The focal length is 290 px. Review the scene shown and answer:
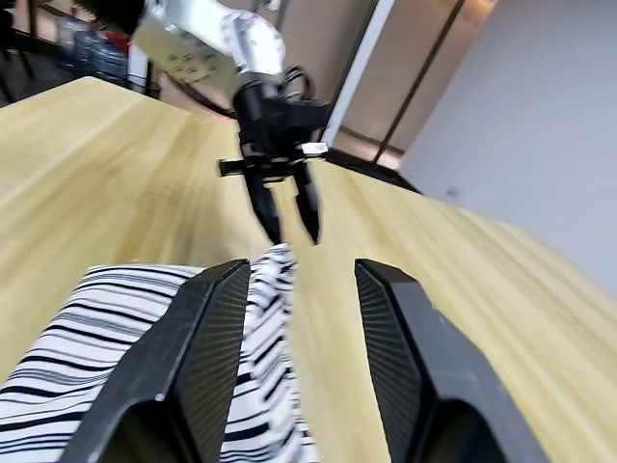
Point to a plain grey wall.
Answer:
[539, 115]

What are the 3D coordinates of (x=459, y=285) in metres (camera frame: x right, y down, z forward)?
(0.217, 0.052, 0.421)

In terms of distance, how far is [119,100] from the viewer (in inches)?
19.41

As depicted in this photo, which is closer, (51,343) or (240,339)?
(240,339)

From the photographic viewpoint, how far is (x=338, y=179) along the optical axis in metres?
0.605

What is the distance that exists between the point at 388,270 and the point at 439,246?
478 mm

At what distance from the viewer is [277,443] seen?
16.0 centimetres

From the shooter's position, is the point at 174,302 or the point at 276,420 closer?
the point at 174,302

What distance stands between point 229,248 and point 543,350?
1.296ft

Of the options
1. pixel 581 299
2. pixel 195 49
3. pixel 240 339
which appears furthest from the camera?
pixel 581 299

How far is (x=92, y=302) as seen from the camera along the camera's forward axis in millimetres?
181

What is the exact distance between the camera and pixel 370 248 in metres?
0.407

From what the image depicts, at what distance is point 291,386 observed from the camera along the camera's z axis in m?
0.191

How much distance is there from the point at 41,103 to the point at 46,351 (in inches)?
15.81

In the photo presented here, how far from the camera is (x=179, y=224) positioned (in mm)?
293

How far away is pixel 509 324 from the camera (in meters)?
0.383

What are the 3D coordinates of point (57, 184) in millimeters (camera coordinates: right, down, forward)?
(-236, -60, 274)

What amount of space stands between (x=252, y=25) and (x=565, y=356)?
1.684 feet
